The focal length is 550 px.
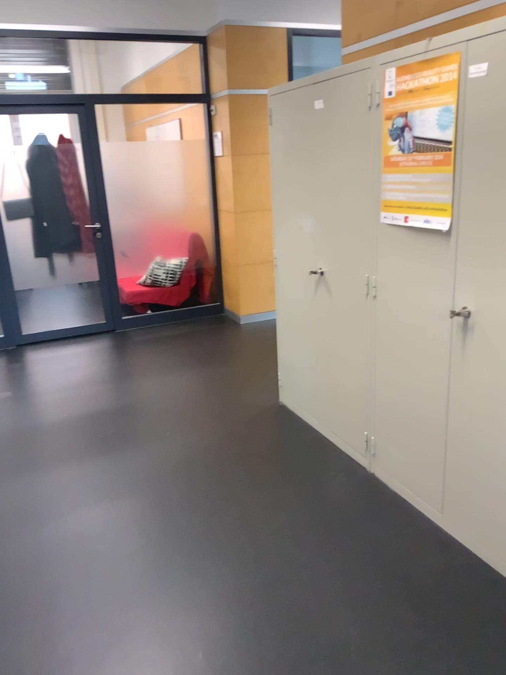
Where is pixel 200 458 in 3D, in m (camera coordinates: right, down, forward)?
(-0.28, 0.70, 2.99)

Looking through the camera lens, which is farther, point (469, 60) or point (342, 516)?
point (342, 516)

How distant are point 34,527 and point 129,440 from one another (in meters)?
0.83

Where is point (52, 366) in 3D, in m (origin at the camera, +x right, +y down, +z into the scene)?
(-1.63, 0.30, 4.52)

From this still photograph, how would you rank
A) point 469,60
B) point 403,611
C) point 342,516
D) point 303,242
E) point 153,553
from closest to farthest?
point 469,60 < point 403,611 < point 153,553 < point 342,516 < point 303,242

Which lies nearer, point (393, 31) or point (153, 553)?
point (153, 553)

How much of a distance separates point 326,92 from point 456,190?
93 centimetres

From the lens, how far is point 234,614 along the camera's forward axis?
1.94m

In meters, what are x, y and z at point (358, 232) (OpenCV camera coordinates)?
(0.49, -0.45, 2.53)

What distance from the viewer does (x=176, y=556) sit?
224cm

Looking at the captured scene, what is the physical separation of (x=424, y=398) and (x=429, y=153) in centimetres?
97

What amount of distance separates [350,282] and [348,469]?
0.95 metres

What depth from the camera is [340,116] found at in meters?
2.51

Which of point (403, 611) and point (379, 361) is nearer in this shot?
point (403, 611)

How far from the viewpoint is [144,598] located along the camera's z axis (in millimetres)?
2029

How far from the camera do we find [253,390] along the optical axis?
3.86 m

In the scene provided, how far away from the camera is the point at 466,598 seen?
1.96 meters

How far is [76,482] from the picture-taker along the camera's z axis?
9.22 ft

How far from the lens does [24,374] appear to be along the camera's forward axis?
14.4 feet

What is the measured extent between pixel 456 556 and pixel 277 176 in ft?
6.79

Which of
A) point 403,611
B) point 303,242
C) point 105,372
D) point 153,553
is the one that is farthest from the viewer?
point 105,372

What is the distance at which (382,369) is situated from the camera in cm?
255

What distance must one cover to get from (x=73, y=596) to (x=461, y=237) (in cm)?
193
